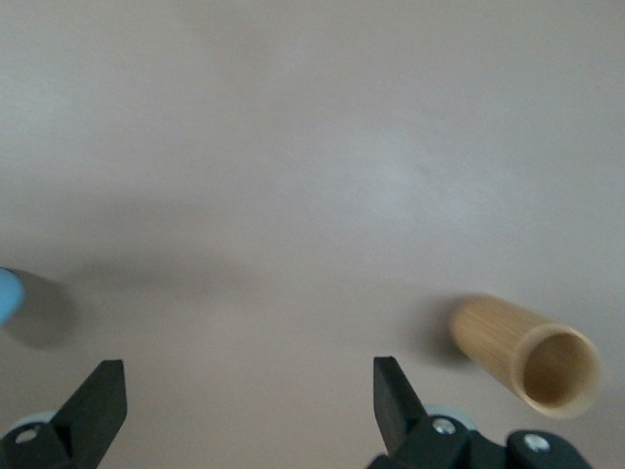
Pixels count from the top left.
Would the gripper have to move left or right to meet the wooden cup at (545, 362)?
Right, judging by the image.

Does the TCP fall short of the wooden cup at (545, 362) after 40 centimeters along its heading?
No

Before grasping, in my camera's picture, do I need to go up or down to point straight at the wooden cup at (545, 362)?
Go down to aim at the wooden cup at (545, 362).

